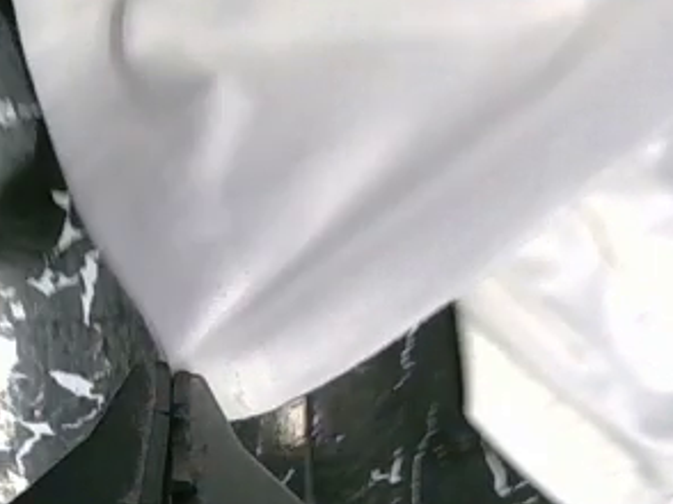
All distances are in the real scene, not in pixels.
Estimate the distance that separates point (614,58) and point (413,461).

Around 14.4 cm.

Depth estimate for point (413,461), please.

Around 28.8 cm.

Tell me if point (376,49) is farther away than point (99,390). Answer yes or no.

No.

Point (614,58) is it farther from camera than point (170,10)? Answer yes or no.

Yes.

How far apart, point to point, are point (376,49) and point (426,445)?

Around 15.0 cm.

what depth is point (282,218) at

Around 17.2 cm.

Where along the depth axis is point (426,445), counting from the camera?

Around 28.9 cm.

